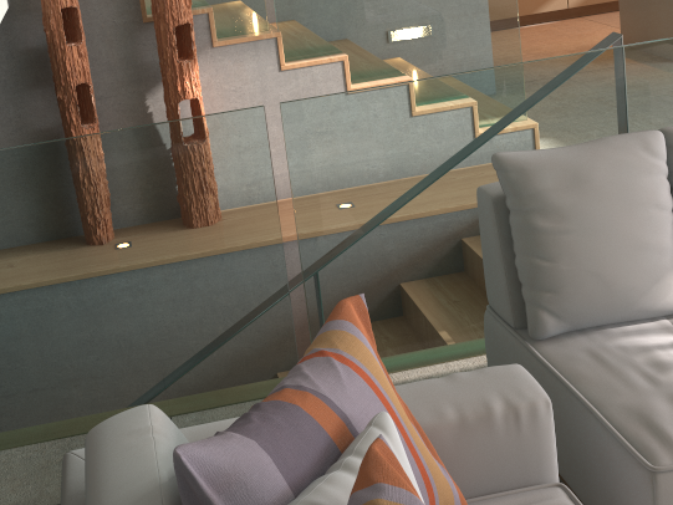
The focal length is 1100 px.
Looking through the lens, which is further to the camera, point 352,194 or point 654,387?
point 352,194

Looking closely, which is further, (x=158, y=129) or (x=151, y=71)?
(x=151, y=71)

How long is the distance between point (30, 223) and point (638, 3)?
567 centimetres

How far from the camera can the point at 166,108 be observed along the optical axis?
5.25m

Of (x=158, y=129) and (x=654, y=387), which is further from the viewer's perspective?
(x=158, y=129)

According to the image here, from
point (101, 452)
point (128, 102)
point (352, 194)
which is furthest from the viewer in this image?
point (128, 102)

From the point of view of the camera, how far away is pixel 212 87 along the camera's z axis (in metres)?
5.38

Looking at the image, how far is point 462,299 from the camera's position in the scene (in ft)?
12.3

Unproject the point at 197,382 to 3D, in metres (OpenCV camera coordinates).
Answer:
(-0.46, 0.42, 3.64)

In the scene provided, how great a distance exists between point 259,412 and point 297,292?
10.9 ft

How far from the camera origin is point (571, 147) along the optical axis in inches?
118

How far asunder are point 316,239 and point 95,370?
82 cm

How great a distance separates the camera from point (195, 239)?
348 cm

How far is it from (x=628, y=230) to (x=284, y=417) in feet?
4.57

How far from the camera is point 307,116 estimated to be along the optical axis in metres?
3.43

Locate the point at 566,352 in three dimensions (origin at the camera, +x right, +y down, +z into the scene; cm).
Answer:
(59, 25, 295)

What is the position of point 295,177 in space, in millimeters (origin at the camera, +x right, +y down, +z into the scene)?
(-130, -238, 3485)

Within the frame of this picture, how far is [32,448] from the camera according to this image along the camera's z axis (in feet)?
11.7

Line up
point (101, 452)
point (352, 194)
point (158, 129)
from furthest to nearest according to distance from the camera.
point (352, 194) > point (158, 129) > point (101, 452)

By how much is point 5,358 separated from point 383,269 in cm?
124

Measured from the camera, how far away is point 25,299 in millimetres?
3417

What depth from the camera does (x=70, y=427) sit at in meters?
3.59

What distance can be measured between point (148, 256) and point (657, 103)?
5.70 feet
